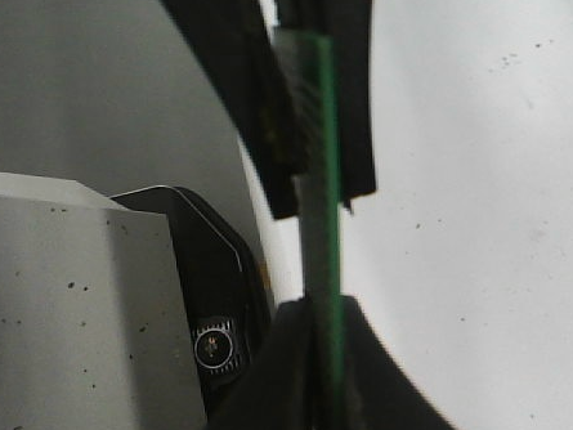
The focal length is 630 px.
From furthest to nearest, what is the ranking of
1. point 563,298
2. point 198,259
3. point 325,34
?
point 198,259, point 563,298, point 325,34

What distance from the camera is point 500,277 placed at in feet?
0.851

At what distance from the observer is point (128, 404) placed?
68.3cm

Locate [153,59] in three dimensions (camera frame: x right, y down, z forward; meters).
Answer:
(-0.262, -0.307, 1.248)

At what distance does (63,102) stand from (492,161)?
1.106 meters

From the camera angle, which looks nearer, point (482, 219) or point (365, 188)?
point (365, 188)

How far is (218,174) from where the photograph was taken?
3.874ft

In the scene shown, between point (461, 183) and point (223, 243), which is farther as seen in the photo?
point (223, 243)

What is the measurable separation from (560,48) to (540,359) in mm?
139

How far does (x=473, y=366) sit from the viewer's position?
0.252 meters

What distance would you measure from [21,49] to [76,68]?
0.119m

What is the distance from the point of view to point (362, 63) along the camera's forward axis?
0.096 metres

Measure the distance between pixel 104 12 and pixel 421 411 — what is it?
1334 millimetres

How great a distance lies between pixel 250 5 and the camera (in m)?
0.090

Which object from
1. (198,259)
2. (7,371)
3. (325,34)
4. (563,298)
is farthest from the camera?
(198,259)

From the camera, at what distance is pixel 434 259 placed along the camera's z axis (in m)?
0.263

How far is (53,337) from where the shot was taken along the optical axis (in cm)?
59.4

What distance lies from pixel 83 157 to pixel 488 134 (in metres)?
1.037

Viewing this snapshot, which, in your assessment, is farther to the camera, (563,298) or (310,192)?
(563,298)

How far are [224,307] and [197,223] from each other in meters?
0.156

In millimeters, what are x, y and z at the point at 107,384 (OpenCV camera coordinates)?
(-178, 168, 656)

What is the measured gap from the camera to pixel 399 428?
74mm

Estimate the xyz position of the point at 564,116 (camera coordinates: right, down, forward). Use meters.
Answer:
(0.122, -0.043, 0.275)
